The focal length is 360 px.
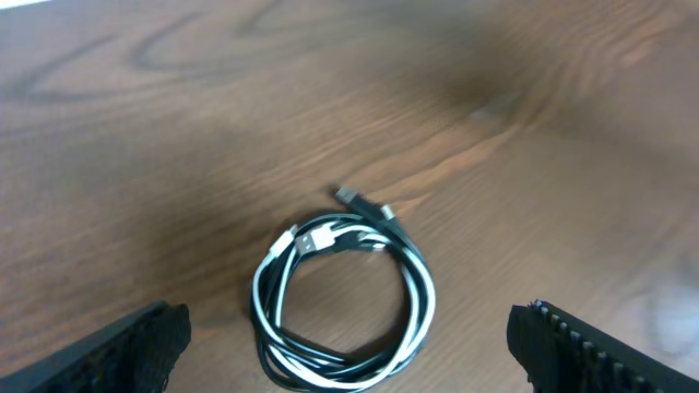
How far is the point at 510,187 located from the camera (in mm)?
335

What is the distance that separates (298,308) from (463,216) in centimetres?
16.0

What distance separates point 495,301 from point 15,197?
0.36 metres

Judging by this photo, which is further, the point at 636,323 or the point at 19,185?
the point at 636,323

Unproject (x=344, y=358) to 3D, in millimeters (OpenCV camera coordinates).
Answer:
(-5, 107, 234)

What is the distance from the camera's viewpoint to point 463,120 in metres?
0.36

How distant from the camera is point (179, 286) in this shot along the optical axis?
0.24 metres

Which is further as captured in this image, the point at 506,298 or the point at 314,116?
the point at 314,116

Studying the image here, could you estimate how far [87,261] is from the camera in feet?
0.76

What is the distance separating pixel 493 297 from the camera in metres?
0.28

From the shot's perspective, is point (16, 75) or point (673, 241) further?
point (673, 241)

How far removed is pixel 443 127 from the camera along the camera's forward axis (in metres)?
0.35

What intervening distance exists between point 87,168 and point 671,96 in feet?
2.16

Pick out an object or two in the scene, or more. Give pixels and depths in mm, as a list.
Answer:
- plugs (360, 202): 268 mm

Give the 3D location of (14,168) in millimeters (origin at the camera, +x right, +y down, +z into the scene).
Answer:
(-240, -20, 250)

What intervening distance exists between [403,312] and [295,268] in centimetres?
8.6

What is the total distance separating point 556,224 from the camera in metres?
0.33

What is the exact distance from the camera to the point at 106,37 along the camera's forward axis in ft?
1.05
